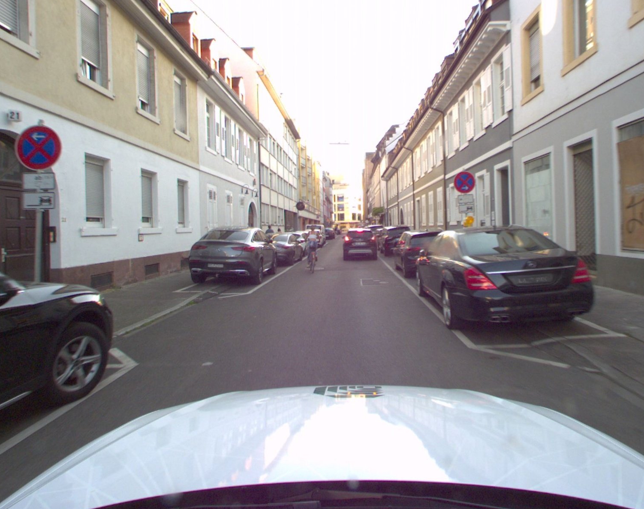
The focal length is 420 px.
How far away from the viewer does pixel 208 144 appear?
19.4 m

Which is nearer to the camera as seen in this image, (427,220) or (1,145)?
(1,145)

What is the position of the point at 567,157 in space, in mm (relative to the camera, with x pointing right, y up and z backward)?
(5975, 2324, -9710)

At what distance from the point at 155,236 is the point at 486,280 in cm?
1110

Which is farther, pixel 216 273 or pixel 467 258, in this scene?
pixel 216 273

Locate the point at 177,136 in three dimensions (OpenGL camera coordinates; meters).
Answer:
(-5.28, 4.29, -15.29)

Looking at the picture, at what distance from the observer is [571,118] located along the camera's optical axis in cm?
942

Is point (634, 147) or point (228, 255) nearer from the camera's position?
point (634, 147)

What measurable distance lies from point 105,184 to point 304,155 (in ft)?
177

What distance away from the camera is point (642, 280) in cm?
739

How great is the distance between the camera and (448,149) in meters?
21.4

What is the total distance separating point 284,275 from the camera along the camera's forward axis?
1507cm

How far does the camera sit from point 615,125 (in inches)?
309

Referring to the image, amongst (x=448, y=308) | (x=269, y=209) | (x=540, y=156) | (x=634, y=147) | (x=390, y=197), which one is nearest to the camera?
(x=448, y=308)

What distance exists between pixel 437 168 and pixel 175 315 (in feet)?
65.5

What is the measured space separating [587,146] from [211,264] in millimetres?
9826

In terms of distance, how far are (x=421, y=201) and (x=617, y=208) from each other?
2313cm

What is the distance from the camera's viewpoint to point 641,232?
24.1 feet

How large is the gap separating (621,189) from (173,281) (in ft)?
38.9

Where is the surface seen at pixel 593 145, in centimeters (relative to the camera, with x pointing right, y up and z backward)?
(588, 234, -860)

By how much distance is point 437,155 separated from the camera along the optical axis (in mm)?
24460

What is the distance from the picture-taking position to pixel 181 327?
7.14m

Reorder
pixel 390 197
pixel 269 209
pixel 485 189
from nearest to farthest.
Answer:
pixel 485 189
pixel 269 209
pixel 390 197
